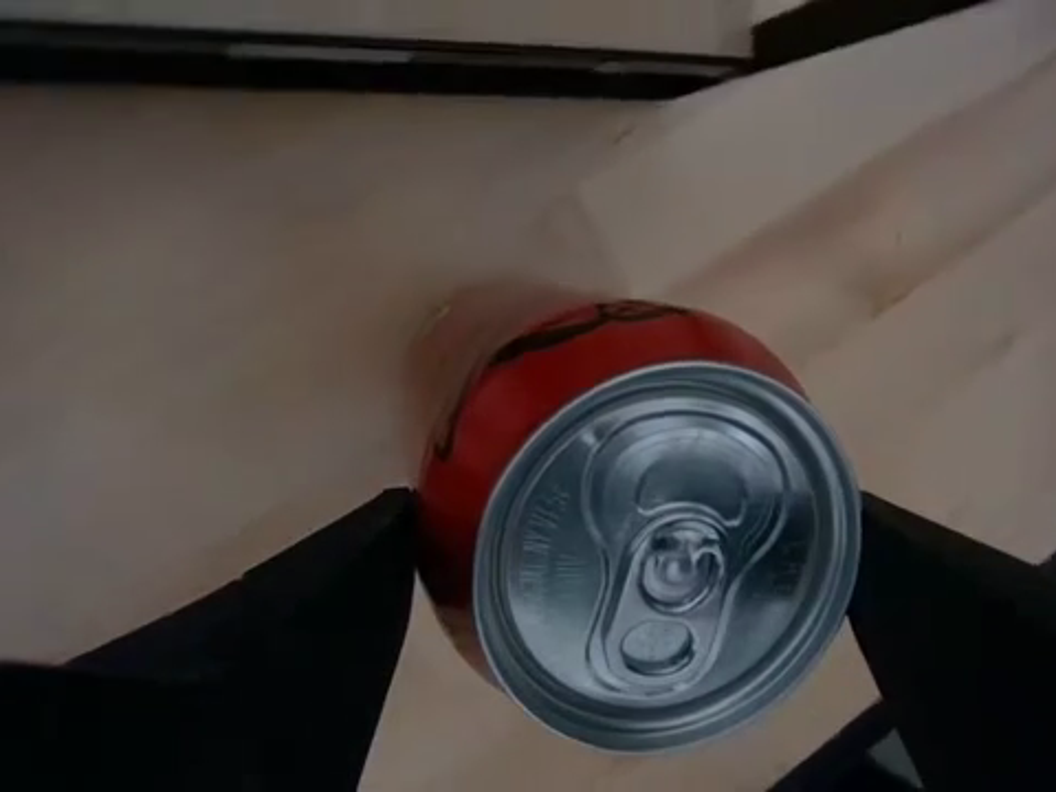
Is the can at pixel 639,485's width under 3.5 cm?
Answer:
nope
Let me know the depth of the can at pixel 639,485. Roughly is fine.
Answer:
That's 0.09 m.
